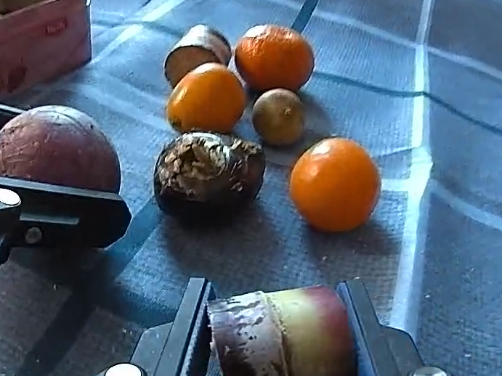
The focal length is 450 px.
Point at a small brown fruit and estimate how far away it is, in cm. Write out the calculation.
Position in the image: (276, 116)
Endpoints: (277, 88), (277, 146)
Size in the image = 146 − 88 = 58 px
Real size ≈ 2.8 cm
Distance from the camera = focal length × real size / size in the image = 450 × 2.8 / 58 = 21.7 cm
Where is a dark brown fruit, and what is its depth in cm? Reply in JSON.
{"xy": [58, 145], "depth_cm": 12.8}
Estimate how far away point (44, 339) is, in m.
0.121
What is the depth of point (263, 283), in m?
0.153
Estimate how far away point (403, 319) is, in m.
0.140
